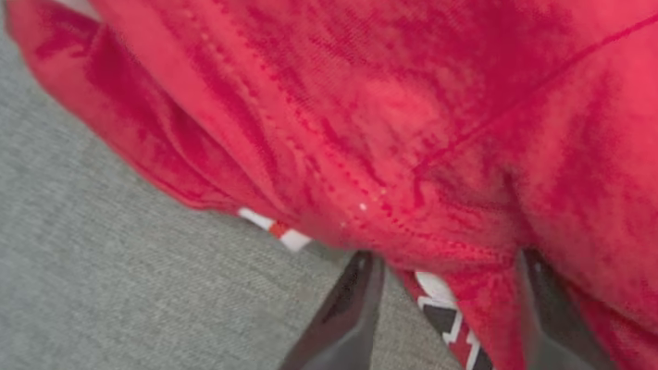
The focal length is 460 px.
Report the depth value at the point at [39, 15].
A) 11 cm B) 2 cm C) 5 cm
Answer: A
Roughly how far is the point at [39, 15] from the point at [352, 119] in the actual scene?
A) 7 cm B) 10 cm C) 15 cm D) 22 cm
Answer: A
Work out how far the point at [233, 48] is from the camera's viewpoint.
A) 17 cm B) 9 cm C) 5 cm
Answer: B
In this picture, how far from the camera is the point at [448, 254]?
A) 16 cm B) 37 cm C) 10 cm D) 24 cm
Answer: C
